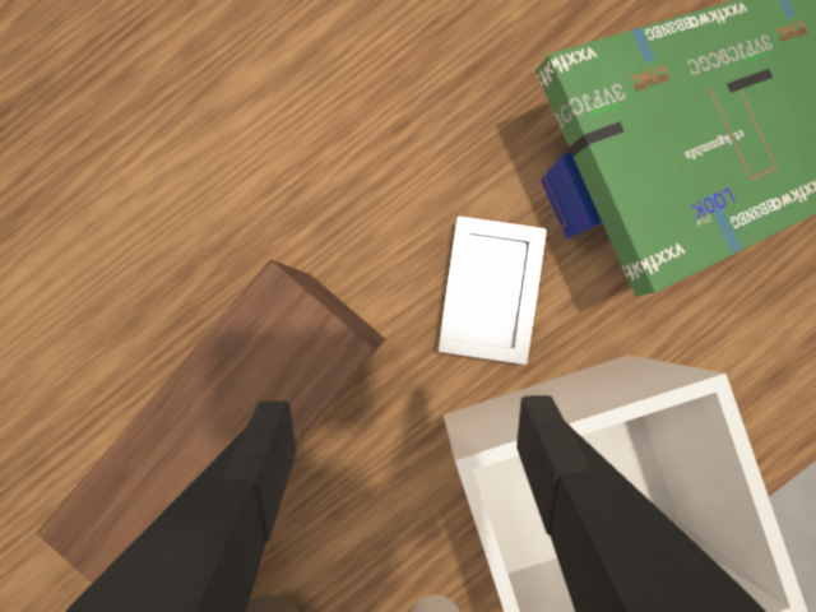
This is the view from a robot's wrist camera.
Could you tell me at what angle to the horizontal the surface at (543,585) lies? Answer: 90°
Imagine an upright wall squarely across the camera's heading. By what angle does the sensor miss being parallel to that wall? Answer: 88°
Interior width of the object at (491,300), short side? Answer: 0.04 m
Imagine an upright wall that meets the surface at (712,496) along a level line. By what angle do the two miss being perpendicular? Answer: 90°
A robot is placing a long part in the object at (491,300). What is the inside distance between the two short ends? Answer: 0.06 m
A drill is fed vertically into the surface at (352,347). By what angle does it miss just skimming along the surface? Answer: 90°
